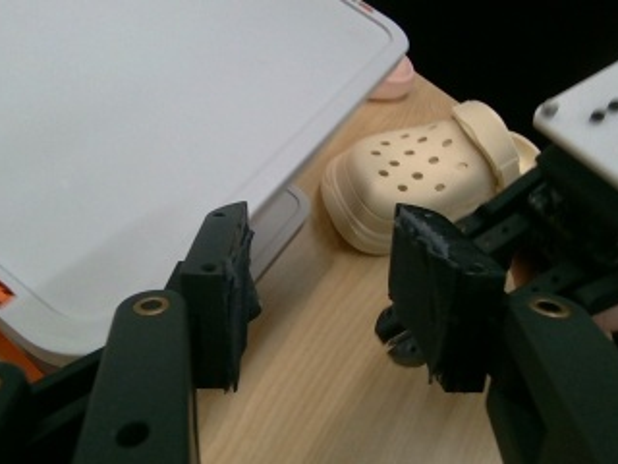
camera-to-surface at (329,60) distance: 20.9cm
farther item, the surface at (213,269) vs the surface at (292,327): the surface at (292,327)
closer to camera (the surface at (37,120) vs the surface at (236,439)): the surface at (37,120)
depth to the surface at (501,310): 7.8cm
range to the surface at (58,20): 16.2cm
